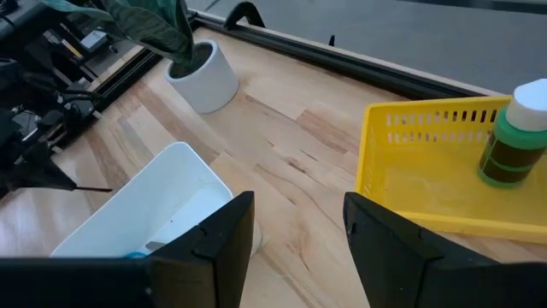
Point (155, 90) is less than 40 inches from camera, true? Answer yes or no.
yes

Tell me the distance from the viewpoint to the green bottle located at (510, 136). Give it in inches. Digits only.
7.6

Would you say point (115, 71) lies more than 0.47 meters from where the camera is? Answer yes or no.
yes

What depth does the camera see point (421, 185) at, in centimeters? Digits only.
26.7

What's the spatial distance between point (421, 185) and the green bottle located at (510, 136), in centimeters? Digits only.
8.9

